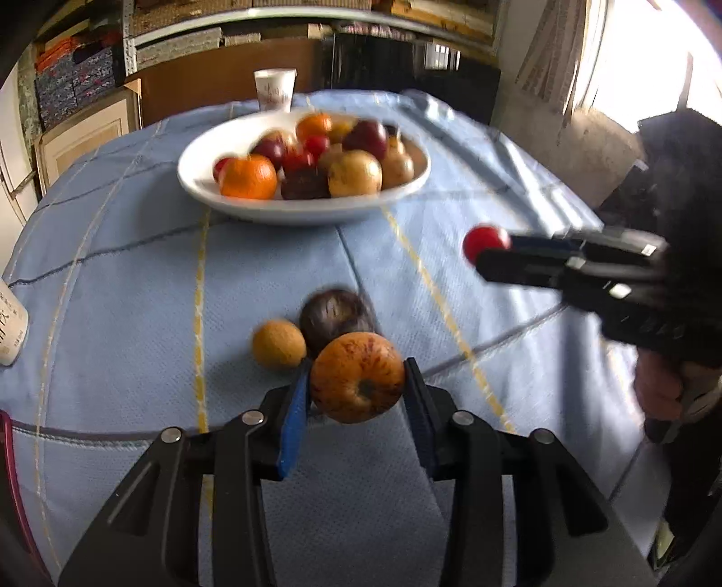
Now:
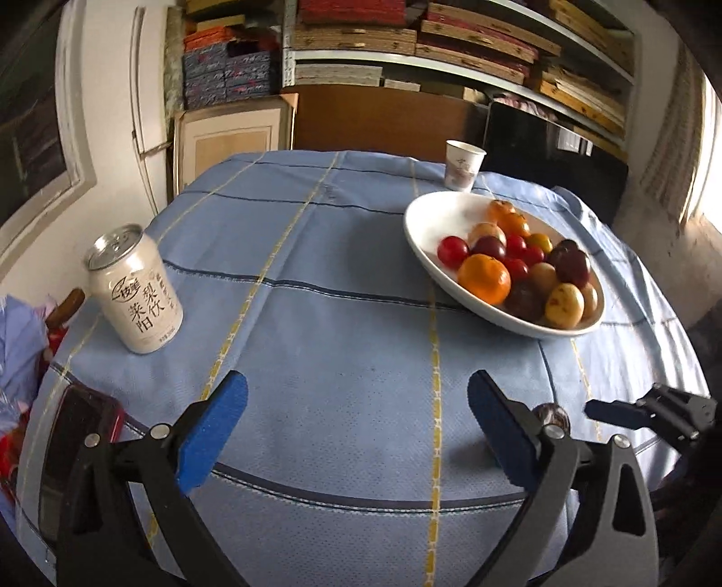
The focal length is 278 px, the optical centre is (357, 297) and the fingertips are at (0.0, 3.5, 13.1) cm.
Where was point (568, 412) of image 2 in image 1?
[377, 294]
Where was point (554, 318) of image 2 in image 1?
[336, 192]
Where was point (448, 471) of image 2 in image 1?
[213, 390]
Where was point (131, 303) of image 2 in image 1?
out of view
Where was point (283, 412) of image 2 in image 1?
[82, 367]
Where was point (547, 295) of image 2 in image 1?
[327, 172]
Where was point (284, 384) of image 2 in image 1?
[82, 343]
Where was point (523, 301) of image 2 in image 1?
[299, 188]
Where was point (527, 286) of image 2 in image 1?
[308, 173]
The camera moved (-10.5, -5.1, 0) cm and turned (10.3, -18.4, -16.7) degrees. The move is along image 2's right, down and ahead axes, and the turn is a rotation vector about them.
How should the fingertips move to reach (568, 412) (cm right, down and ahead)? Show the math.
Same point in image 1: (377, 294)
Lens distortion: too large to triangulate
Depth by eye ≈ 16.4 cm
Right of the camera ≈ 17.4 cm
Down from the camera ≈ 9.4 cm
From the fingertips = (right, down, depth) - fingertips = (17.4, 9.4, 16.4) - (0.0, 3.5, 13.1) = (17.4, 5.9, 3.3) cm
Between the fingers? no
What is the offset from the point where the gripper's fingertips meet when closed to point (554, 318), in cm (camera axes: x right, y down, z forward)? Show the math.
Same point in image 1: (336, 192)
Lens distortion: too large to triangulate
Depth by eye ≈ 19.6 cm
Right of the camera ≈ 17.1 cm
Down from the camera ≈ 1.8 cm
From the fingertips = (right, down, depth) - fingertips = (17.1, 1.8, 19.6) - (0.0, 3.5, 13.1) = (17.1, -1.7, 6.5) cm
Between the fingers? no
